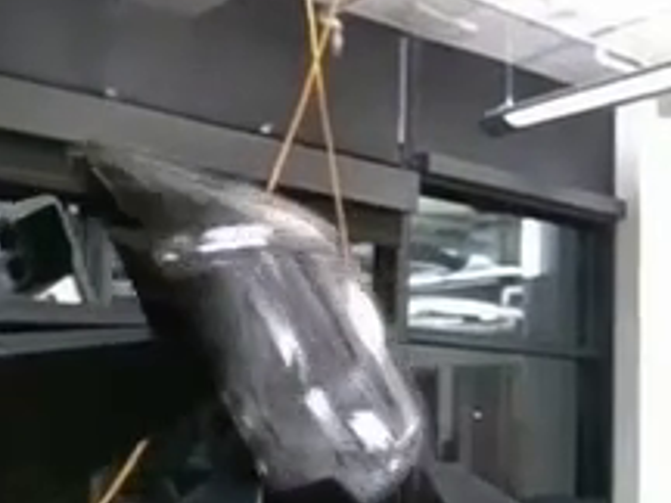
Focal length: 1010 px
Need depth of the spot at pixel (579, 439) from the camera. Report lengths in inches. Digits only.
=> 179.0
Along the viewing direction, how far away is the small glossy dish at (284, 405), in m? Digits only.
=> 0.111
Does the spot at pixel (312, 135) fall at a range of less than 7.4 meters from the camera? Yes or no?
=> Yes.
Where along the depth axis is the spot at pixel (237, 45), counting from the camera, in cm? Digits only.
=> 391.0
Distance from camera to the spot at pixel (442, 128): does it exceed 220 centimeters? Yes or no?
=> Yes.
